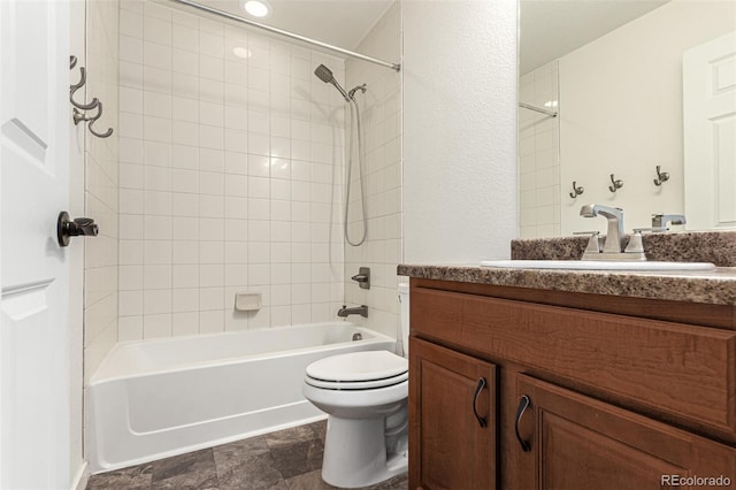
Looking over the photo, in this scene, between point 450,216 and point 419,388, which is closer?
point 419,388

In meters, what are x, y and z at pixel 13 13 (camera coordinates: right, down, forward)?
(-0.48, -0.31, 0.49)

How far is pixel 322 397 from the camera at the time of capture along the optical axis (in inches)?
52.6

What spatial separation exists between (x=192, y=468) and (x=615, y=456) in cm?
156

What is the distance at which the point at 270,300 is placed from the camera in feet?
8.25

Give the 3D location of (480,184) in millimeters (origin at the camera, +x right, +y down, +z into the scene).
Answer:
(484, -261, 1562)

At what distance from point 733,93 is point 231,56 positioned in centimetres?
252

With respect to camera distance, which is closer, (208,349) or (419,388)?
(419,388)

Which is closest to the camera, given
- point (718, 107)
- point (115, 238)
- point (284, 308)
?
point (718, 107)

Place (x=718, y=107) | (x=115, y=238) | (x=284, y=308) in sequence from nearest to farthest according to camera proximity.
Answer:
1. (x=718, y=107)
2. (x=115, y=238)
3. (x=284, y=308)

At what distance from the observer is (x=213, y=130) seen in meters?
2.35

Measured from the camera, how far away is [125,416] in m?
1.54

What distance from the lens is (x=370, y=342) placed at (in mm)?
2133

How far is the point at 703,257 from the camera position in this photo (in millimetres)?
912

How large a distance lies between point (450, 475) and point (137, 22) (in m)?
2.76

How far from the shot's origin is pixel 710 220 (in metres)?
0.93

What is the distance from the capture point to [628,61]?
1120 mm

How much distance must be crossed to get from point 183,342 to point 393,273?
135 cm

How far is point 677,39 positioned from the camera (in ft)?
3.33

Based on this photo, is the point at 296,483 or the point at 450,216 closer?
the point at 296,483

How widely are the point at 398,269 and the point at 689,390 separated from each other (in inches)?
30.6

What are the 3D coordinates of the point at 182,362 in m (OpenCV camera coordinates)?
(-1.12, 0.71, 2.18)

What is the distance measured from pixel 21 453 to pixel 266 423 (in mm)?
1434
